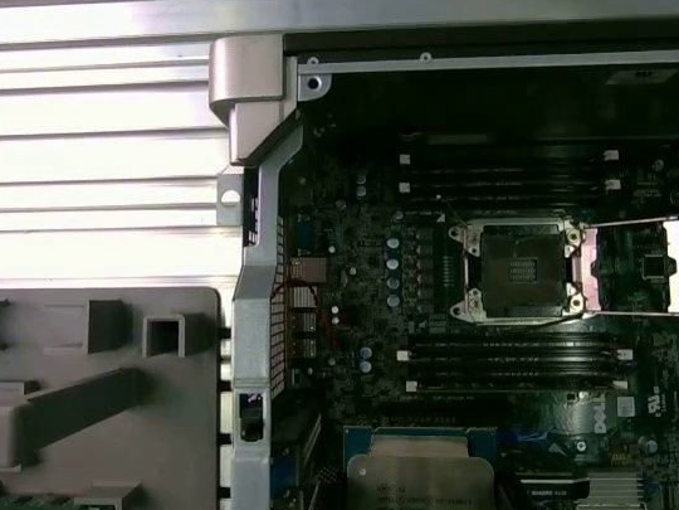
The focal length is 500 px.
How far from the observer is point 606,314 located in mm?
337

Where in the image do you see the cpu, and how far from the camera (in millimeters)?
[421, 491], 142 millimeters

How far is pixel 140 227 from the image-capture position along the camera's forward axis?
0.393 meters

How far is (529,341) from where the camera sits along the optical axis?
340 mm

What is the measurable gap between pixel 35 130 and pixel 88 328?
0.592 feet

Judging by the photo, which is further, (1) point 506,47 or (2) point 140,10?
(2) point 140,10

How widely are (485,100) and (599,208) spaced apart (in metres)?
0.144

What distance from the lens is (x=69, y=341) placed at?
38.4 cm

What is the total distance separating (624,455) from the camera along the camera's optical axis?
331mm

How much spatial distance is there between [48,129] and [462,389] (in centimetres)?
38.0

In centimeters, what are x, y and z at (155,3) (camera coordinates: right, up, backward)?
(-15.0, 20.5, -40.3)

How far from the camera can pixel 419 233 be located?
350 millimetres

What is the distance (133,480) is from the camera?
370 millimetres

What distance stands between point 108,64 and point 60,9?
0.214 ft

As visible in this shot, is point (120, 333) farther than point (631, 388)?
Yes

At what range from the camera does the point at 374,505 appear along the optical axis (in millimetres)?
144

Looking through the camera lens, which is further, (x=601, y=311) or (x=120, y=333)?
(x=120, y=333)

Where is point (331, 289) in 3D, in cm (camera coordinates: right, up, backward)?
(-0.6, -2.4, -35.3)
